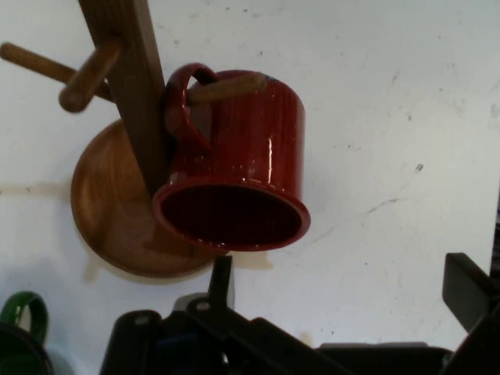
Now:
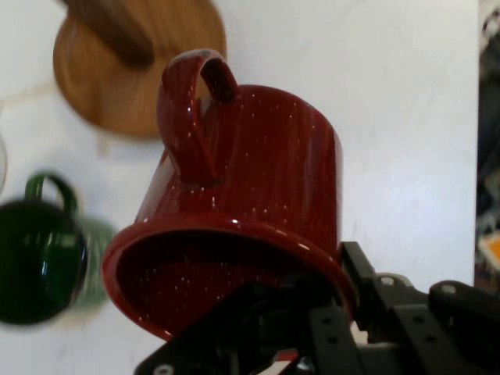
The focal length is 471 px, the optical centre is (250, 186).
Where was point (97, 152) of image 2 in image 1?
[85, 274]
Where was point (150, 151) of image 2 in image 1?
[144, 290]
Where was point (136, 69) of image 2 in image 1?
hidden
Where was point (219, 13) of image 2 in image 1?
hidden
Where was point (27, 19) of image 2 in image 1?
[61, 117]
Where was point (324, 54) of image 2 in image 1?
[345, 246]
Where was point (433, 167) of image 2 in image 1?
out of view
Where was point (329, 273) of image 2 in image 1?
moved
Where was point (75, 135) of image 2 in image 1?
[68, 248]
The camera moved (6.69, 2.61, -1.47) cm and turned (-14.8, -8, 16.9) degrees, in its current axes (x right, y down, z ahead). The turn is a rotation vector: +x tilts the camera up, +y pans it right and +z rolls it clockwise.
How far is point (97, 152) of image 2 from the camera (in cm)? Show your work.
Same point in image 1: (85, 274)
Lens distortion: small
With the camera's turn undone = (85, 274) rotated by (14.8, 8, -16.9) degrees = (171, 184)
Disparity in x = 171 − 97 = 74 px
Pixels from centre = 171 − 250 = -79 px
Depth = (focal length × move right − pixels from centre × move ahead) / disparity = (471 × 6.69 − (-79) × (-1.47)) / 74 = (3150.99 − 116.13) / 74 = 3034.86 / 74 = 41.0 cm
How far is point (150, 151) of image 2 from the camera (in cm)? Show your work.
Same point in image 1: (144, 290)
Lens distortion: small
With the camera's turn undone = (144, 290) rotated by (14.8, 8, -16.9) degrees = (228, 183)
Disparity in x = 228 − 150 = 78 px
Pixels from centre = 228 − 250 = -22 px
Depth = (focal length × move right − pixels from centre × move ahead) / disparity = (471 × 6.69 − (-22) × (-1.47)) / 78 = (3150.99 − 32.34) / 78 = 3118.65 / 78 = 40.0 cm
